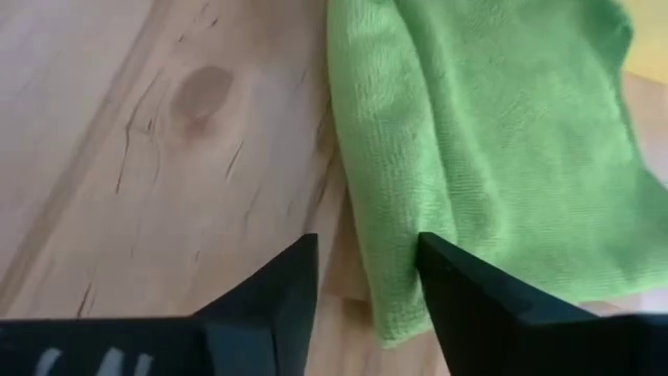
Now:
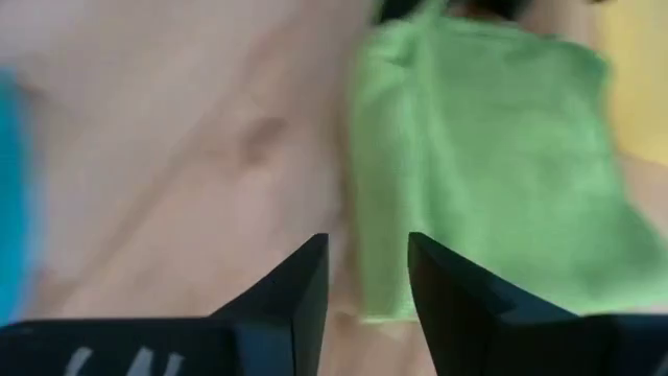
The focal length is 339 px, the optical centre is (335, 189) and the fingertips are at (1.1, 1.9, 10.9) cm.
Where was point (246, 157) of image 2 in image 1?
[191, 125]
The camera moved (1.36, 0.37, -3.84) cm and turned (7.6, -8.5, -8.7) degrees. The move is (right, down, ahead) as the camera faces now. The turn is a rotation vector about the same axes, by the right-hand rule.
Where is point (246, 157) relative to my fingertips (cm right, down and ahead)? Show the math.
In image 1: (191, 125)
Lens distortion: small, but the shift is too small to rely on once the turn is undone
Estimated depth ~ 17.3 cm
Right of the camera = (x - centre x) * depth / focal length = (246 - 335) * 17.3 / 339 = -4.5 cm
Down from the camera = (y - centre y) * depth / focal length = (157 - 189) * 17.3 / 339 = -1.6 cm
From the fingertips = (right, down, depth) - fingertips = (-4.5, -1.6, 17.3) - (1.1, 1.9, 10.9) = (-5.6, -3.5, 6.4) cm
Between the fingers? no
